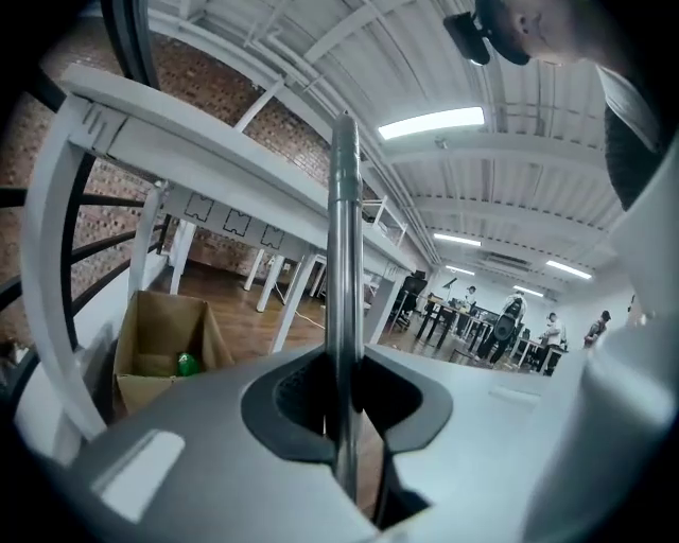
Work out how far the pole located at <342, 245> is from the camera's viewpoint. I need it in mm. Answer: About 89 mm
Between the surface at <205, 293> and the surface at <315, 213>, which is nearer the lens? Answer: The surface at <315, 213>
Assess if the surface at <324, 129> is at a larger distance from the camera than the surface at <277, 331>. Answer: Yes
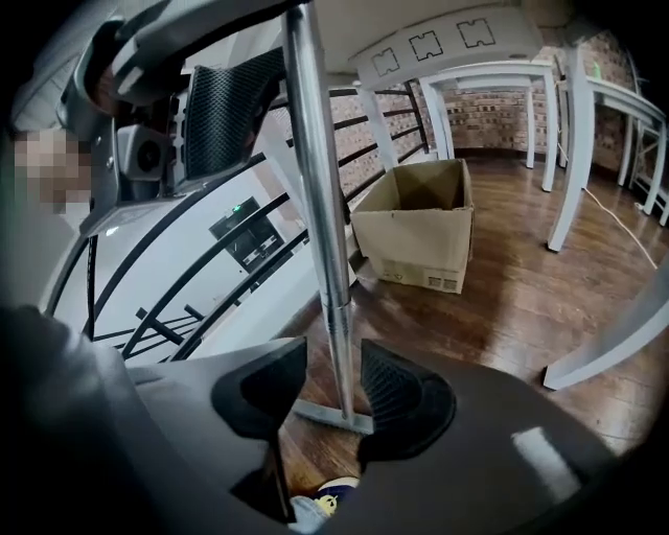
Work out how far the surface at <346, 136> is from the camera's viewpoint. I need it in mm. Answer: About 1795 mm
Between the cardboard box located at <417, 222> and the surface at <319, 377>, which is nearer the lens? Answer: The cardboard box located at <417, 222>
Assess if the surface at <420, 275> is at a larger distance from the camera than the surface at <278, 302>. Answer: No
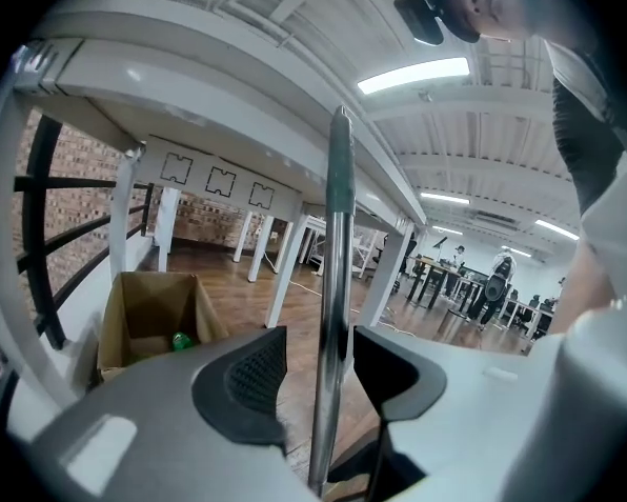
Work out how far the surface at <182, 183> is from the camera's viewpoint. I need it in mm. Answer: About 328 mm
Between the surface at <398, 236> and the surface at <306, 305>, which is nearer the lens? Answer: The surface at <398, 236>
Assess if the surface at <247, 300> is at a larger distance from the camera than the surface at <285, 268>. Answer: Yes
